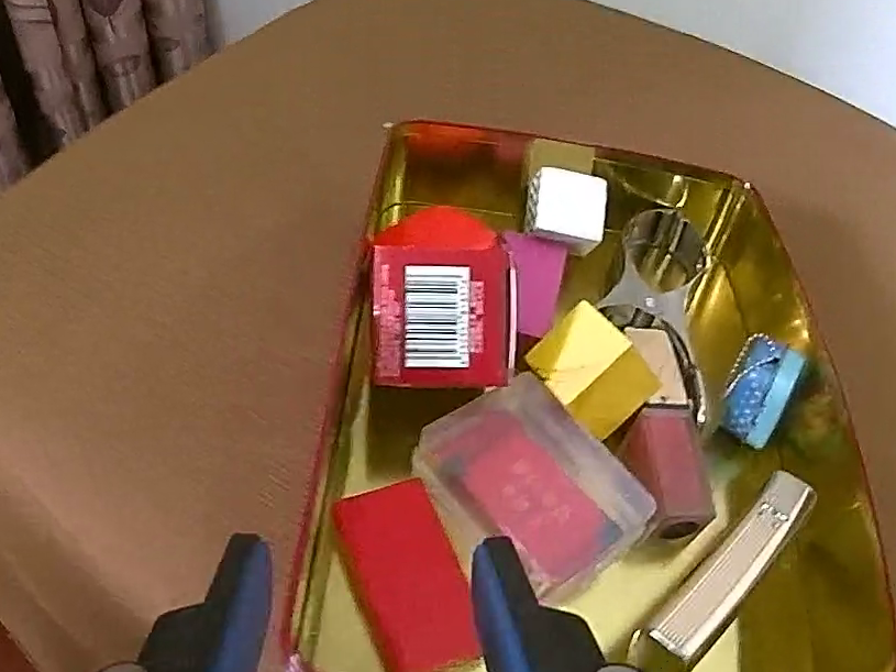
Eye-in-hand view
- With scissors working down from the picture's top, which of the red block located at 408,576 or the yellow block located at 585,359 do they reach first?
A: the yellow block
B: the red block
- A
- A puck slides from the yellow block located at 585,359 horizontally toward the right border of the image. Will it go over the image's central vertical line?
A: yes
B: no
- B
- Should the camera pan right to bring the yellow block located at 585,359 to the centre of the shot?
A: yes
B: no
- A
